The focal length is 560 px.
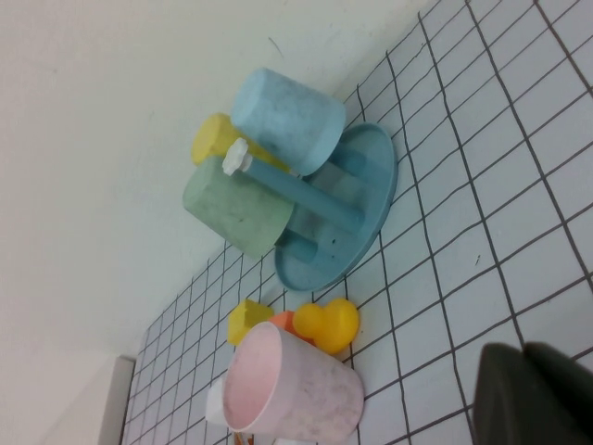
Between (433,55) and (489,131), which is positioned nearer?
(489,131)

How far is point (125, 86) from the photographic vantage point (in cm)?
53.8

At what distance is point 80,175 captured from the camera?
1.984 ft

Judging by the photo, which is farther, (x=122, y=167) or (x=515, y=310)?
(x=122, y=167)

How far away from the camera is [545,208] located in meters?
0.317

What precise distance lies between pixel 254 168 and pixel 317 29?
0.185 meters

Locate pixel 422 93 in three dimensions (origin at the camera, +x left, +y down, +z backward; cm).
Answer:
(-10.9, -11.1, -45.9)

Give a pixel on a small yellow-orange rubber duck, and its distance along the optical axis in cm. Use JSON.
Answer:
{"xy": [329, 324], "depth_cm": 39.9}

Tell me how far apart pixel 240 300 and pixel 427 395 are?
0.930ft

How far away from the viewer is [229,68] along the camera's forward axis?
0.535m

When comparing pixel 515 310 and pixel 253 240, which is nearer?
pixel 515 310

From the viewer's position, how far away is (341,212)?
0.440 m

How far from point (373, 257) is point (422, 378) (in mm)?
112

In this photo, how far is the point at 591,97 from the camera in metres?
0.321

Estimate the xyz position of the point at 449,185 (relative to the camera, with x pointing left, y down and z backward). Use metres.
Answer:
(-0.111, -0.030, -0.388)

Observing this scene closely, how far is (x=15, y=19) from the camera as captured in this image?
49.0cm

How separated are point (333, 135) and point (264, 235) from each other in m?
0.096

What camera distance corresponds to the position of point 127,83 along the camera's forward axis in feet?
1.762
